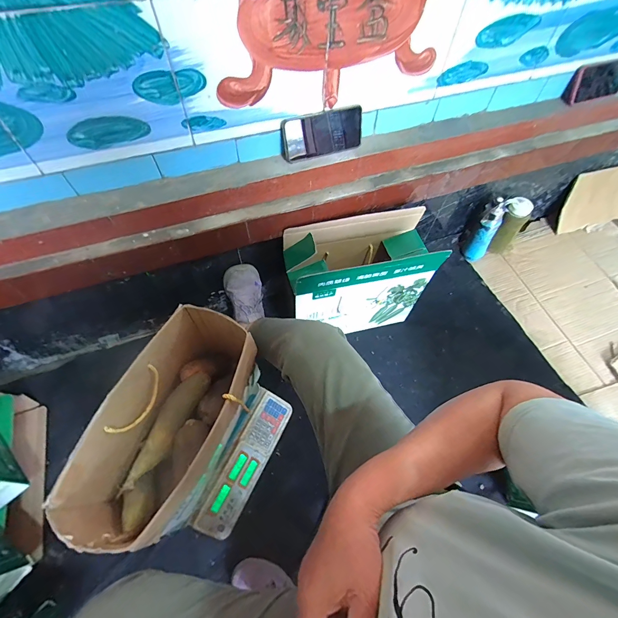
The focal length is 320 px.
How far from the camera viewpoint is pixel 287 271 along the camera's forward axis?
751mm

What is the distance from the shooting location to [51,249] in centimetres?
57.2

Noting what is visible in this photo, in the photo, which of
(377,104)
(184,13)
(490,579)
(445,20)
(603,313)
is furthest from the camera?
(603,313)

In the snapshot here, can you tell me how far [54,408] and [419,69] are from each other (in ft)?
3.717

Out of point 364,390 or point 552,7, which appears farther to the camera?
point 552,7

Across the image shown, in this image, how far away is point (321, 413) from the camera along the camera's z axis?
1.616 ft

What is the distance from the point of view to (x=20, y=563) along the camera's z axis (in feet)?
1.786

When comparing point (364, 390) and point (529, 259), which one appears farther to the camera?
point (529, 259)

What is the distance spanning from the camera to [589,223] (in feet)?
3.615

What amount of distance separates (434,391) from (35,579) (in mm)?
998

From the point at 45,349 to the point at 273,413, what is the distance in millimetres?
617

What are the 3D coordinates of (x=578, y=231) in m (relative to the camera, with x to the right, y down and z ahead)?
(0.923, -0.267, 1.093)

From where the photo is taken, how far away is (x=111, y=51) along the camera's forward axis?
420 mm

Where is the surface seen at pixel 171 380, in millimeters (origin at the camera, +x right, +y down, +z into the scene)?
(-293, 152, 677)

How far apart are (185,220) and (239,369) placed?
315mm

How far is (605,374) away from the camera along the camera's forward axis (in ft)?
2.936

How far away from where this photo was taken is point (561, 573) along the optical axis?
17.5cm

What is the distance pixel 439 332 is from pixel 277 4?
846 mm

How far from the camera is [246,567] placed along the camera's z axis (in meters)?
0.663

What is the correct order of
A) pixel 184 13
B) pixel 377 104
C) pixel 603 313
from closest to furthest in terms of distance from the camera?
pixel 184 13, pixel 377 104, pixel 603 313

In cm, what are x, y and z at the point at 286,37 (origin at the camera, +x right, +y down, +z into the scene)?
(-3.4, -40.3, 47.4)

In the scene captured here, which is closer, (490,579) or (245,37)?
(490,579)

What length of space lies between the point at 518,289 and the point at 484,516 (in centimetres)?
99.1
